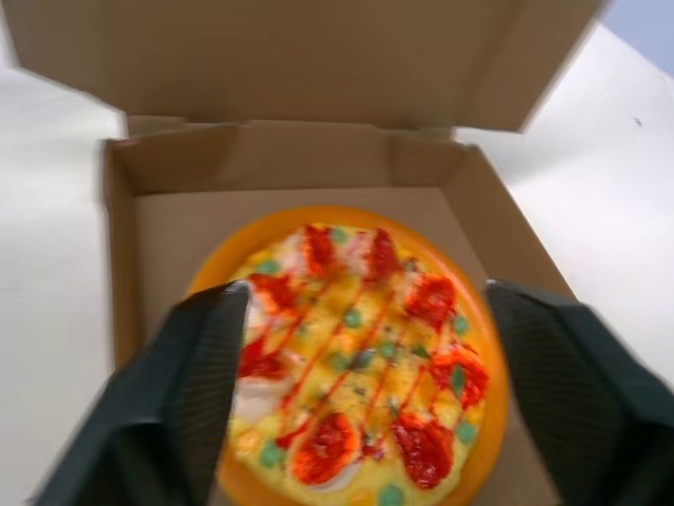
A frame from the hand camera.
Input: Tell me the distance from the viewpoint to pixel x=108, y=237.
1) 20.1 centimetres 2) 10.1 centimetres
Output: 1) 20.1 centimetres
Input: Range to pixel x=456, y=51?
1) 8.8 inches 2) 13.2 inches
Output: 1) 8.8 inches
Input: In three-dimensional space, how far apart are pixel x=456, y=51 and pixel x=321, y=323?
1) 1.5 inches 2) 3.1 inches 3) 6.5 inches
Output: 3) 6.5 inches
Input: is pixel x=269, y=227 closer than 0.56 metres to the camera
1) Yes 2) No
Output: 1) Yes
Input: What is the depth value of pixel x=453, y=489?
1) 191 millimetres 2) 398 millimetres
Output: 1) 191 millimetres
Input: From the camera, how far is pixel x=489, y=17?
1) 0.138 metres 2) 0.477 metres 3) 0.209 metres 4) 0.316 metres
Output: 3) 0.209 metres
